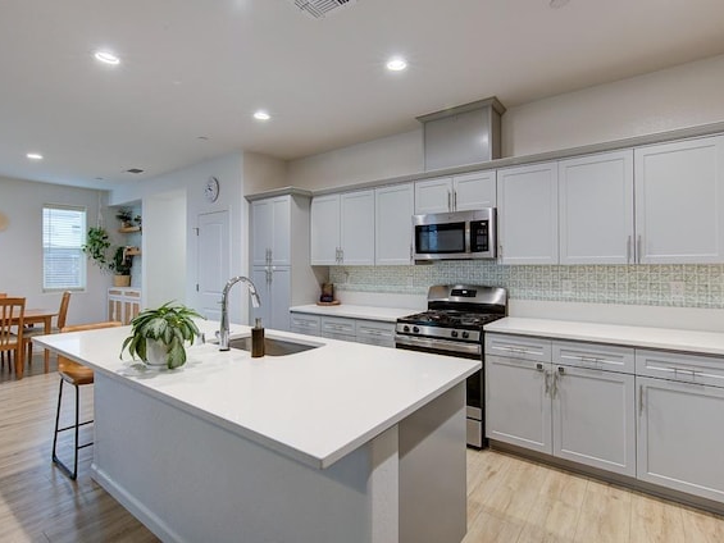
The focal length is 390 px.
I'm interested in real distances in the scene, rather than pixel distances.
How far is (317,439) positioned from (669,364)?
7.19ft

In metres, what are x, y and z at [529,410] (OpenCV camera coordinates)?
(1.16, 0.96, 2.65)

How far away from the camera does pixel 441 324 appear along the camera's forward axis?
3048 mm

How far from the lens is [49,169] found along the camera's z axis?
567 cm

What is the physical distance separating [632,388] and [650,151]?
59.9 inches

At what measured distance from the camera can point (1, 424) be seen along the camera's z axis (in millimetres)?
3438

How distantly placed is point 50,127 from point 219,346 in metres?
3.43

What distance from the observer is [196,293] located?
5329 mm

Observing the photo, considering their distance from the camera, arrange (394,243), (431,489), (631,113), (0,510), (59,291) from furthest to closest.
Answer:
(59,291), (394,243), (631,113), (0,510), (431,489)

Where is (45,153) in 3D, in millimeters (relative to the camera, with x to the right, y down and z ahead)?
(-3800, -1426, 4865)

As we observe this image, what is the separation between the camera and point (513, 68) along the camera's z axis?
8.88 feet

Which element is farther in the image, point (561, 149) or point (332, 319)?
point (332, 319)

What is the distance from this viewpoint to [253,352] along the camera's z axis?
6.43 feet

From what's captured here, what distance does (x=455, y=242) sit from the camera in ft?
10.9

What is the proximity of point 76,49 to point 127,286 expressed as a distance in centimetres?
552

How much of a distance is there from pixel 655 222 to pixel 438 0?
6.30 feet

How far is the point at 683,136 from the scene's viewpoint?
2.37 metres

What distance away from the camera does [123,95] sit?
3223 millimetres

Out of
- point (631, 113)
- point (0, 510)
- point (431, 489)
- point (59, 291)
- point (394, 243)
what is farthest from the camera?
point (59, 291)

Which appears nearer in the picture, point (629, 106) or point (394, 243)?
point (629, 106)

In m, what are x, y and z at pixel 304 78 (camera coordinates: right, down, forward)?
(-0.42, -1.43, 2.92)

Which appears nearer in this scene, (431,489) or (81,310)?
(431,489)

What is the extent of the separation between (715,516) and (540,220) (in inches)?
79.6
